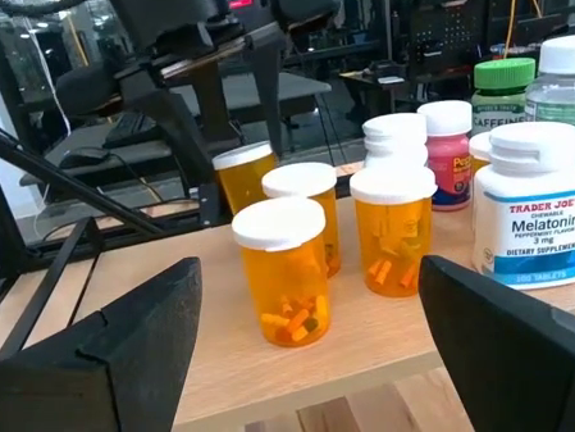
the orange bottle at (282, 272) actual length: 75 millimetres.
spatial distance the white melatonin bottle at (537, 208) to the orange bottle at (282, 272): 129 millimetres.
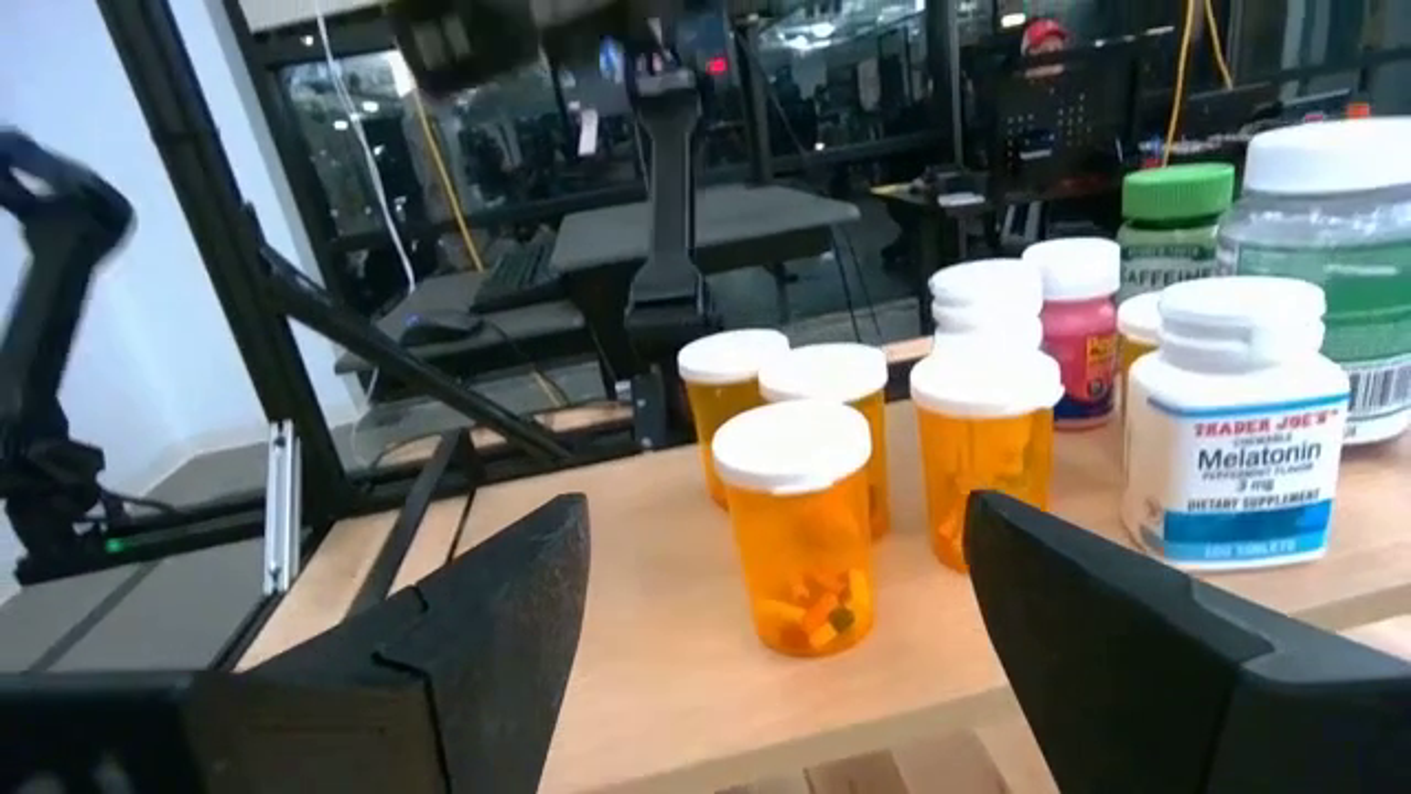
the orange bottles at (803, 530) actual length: 76 millimetres.
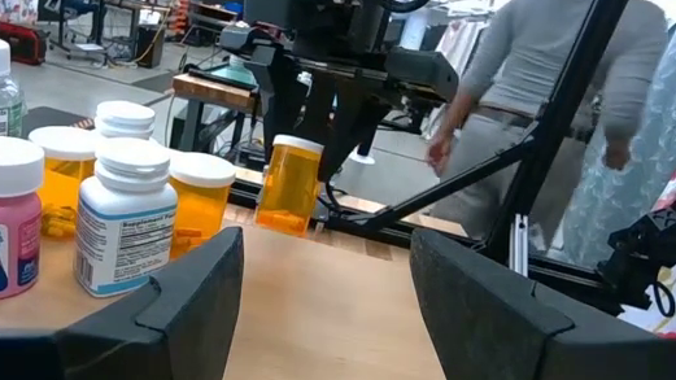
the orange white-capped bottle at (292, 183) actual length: 70 millimetres.
